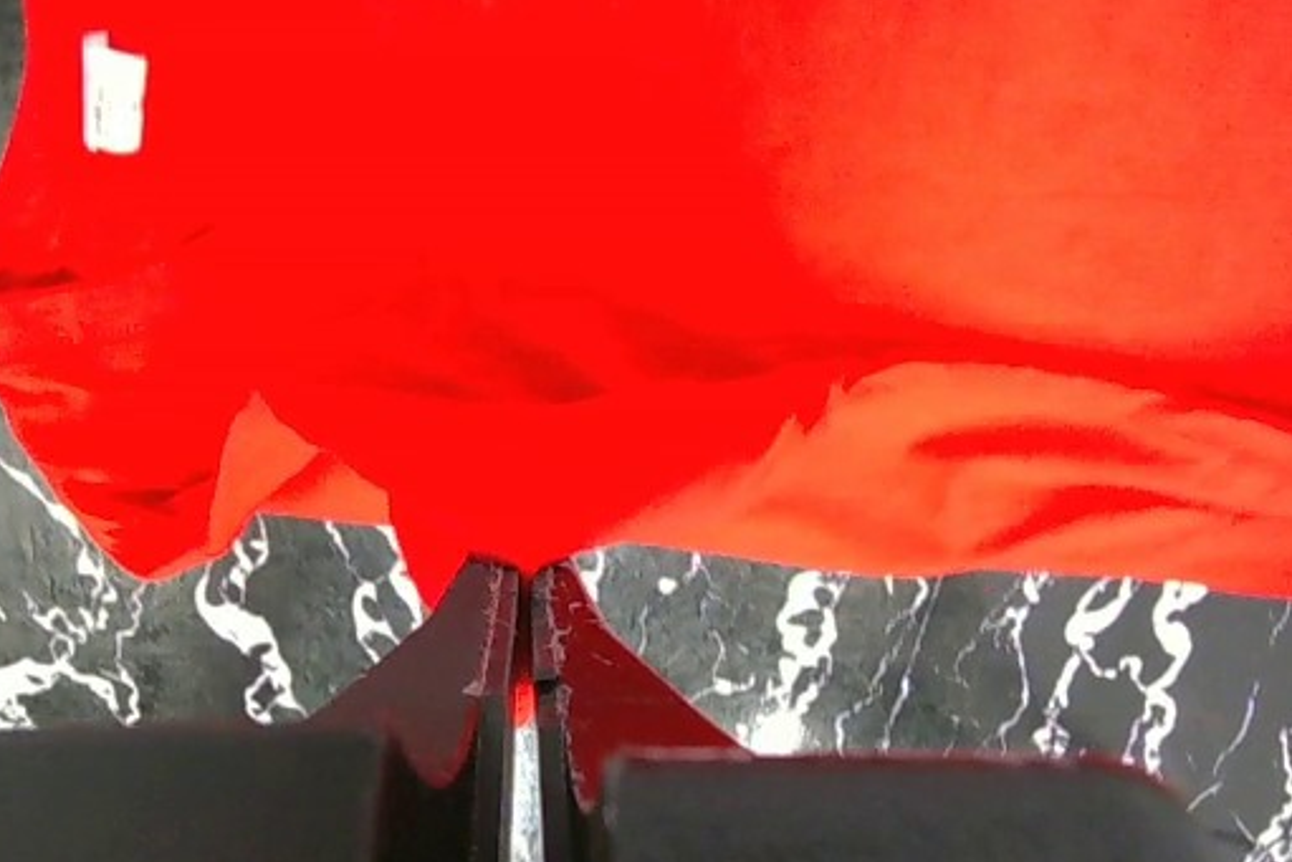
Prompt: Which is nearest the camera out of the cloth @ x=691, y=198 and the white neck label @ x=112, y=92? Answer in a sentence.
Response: Out of the cloth @ x=691, y=198 and the white neck label @ x=112, y=92, closest to the camera is the white neck label.

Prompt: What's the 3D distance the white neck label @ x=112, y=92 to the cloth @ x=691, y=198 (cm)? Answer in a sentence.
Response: The 3D distance between the white neck label @ x=112, y=92 and the cloth @ x=691, y=198 comes to 16.7 cm.

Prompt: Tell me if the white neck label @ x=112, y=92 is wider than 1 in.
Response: no

